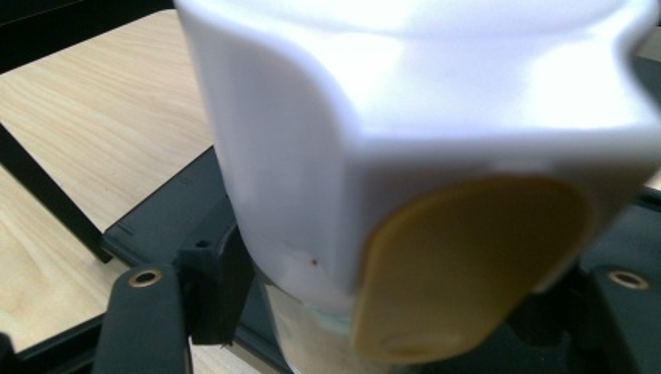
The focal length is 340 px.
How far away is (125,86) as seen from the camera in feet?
1.016

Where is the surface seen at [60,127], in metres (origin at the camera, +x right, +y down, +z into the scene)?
(-0.217, -0.048, 0.271)

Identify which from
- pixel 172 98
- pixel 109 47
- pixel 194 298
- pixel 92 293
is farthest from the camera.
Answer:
pixel 109 47

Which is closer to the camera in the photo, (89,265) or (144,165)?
(89,265)

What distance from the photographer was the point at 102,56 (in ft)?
1.135

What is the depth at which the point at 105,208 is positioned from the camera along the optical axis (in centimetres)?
21.4

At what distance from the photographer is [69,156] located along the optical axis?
247 millimetres

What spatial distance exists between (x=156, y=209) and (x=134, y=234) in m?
0.019

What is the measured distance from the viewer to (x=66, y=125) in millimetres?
273

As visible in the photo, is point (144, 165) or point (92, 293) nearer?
point (92, 293)

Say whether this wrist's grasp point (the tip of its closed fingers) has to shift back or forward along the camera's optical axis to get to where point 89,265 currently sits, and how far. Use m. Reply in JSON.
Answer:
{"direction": "forward", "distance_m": 0.073}

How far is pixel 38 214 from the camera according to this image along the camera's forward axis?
0.212 meters

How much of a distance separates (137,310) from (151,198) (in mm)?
164

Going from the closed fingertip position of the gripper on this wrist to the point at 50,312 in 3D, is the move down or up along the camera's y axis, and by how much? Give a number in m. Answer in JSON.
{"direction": "down", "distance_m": 0.056}

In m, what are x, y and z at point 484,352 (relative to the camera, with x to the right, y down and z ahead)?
(0.056, 0.061, 0.123)

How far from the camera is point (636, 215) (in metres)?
0.197

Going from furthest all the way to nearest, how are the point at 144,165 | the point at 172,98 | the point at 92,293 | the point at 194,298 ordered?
the point at 172,98 → the point at 144,165 → the point at 92,293 → the point at 194,298

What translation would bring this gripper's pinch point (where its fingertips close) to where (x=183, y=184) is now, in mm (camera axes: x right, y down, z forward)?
(-100, -8, 97)

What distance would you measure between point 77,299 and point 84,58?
283mm

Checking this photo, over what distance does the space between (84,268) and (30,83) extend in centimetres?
24.3

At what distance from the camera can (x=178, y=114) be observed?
0.280 metres

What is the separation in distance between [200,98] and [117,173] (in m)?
0.097

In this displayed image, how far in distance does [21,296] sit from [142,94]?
188 millimetres

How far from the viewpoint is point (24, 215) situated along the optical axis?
8.32 inches

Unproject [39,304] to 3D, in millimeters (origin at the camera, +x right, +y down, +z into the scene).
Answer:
(-148, 60, 171)

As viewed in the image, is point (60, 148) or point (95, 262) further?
point (60, 148)

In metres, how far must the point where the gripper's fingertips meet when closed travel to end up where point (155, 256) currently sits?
0.121
